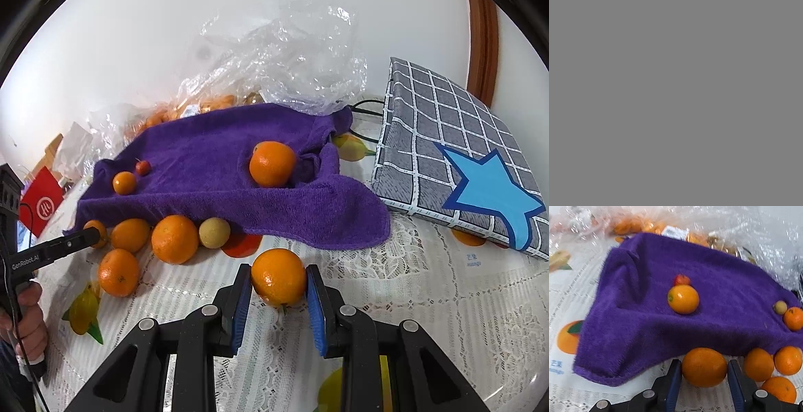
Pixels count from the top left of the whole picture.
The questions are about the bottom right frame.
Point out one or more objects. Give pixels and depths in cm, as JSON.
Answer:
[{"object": "large orange", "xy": [704, 367], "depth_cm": 10.5}, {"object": "purple towel", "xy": [732, 310], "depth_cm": 21.2}]

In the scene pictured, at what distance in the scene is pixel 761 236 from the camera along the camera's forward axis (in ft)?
1.081

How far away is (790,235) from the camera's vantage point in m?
0.243

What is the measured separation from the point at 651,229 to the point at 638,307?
0.254m

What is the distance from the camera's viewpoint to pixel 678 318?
128mm

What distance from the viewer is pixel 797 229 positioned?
228 millimetres

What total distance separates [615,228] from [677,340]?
0.966ft

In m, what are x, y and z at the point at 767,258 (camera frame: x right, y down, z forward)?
(0.219, -0.131, 0.332)

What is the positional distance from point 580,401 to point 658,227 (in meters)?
0.359

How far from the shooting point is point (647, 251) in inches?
9.73

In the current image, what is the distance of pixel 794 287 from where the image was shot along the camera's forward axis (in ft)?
0.943

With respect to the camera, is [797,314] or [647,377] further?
[797,314]

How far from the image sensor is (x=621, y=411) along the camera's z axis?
0.221 ft

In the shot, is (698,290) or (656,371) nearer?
(656,371)

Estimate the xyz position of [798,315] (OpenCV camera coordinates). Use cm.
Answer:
(20.4, 0.6, 20.7)

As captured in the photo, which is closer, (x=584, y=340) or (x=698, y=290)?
(x=584, y=340)

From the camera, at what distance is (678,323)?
0.408ft
